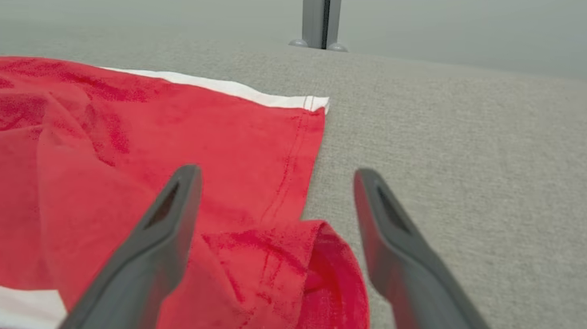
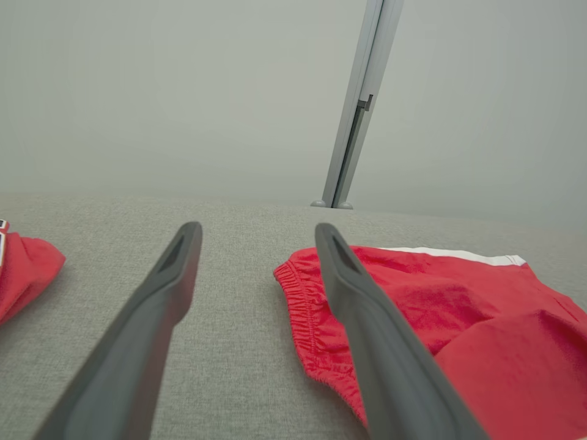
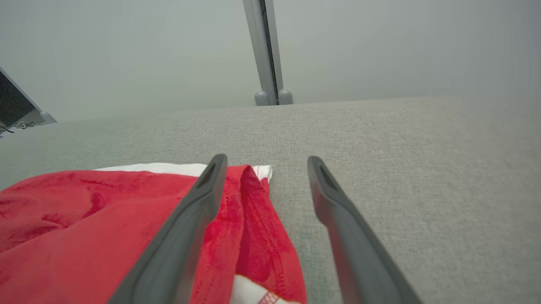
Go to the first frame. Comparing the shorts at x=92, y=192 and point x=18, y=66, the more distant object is point x=18, y=66.
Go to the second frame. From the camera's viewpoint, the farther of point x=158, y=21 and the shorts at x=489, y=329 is point x=158, y=21.
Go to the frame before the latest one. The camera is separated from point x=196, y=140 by 65.1 cm.
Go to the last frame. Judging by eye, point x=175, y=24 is 50.6 cm from the camera.
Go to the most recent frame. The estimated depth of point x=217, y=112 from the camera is 32.9 cm.
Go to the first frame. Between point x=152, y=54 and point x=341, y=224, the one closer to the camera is point x=341, y=224.
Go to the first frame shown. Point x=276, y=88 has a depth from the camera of 32.0 cm.
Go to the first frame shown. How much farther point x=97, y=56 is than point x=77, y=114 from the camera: 12.7 cm.
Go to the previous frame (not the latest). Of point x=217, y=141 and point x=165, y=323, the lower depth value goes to point x=165, y=323.
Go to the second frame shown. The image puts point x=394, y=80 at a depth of 64.2 cm.
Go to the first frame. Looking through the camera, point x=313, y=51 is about 39.5 cm away.
